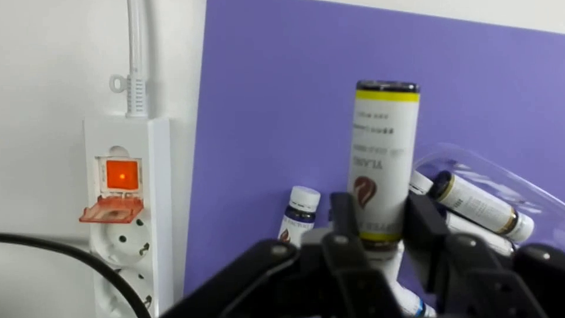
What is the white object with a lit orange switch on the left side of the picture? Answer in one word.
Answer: Powerstrip
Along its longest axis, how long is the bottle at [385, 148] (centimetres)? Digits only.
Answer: 6.3
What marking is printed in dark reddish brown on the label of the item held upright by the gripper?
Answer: A drop-shaped swirl logo
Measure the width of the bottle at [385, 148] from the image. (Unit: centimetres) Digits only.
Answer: 2.3
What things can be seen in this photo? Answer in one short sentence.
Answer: A black gripper, several small labelled bottles, a clear plastic container, a purple sheet, a white power strip and cables are in view.
